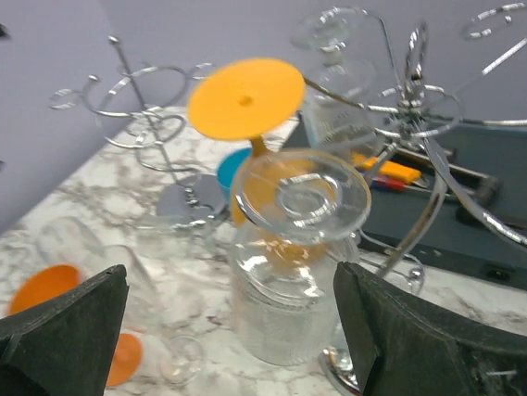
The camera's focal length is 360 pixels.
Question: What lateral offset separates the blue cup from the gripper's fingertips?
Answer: left by 1.9 cm

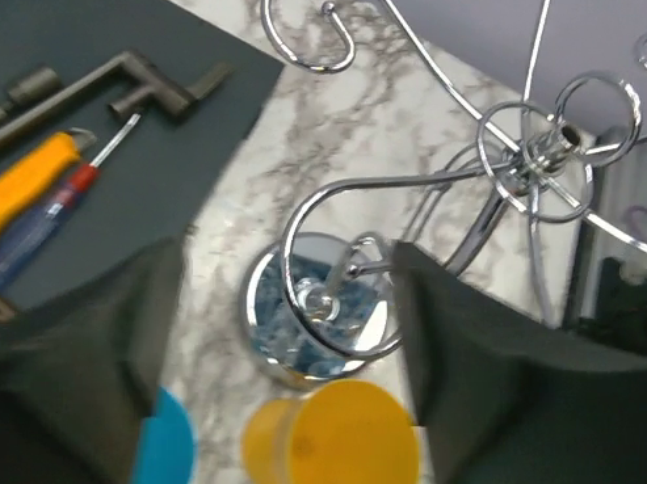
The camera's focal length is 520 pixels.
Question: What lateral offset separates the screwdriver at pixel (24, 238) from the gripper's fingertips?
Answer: left by 21.1 cm

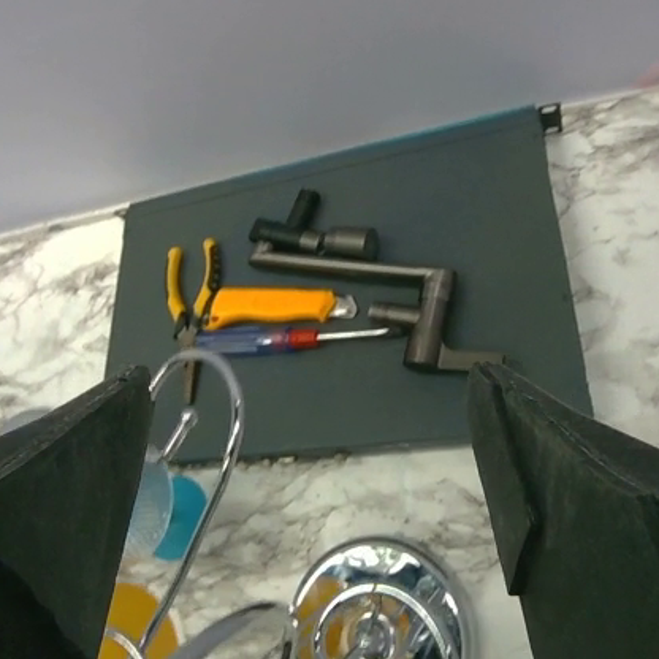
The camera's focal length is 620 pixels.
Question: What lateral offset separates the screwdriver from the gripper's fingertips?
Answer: left by 7.4 cm

